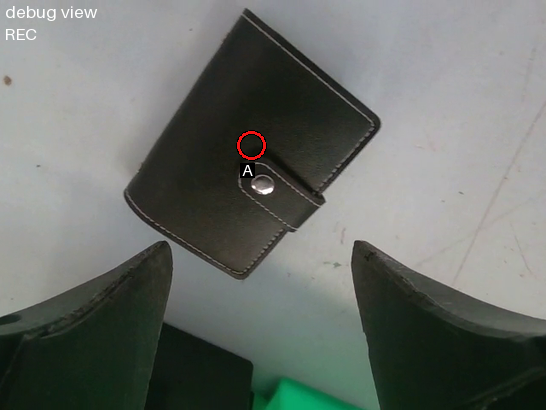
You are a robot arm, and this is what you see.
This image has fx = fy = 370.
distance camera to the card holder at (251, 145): 0.16 meters
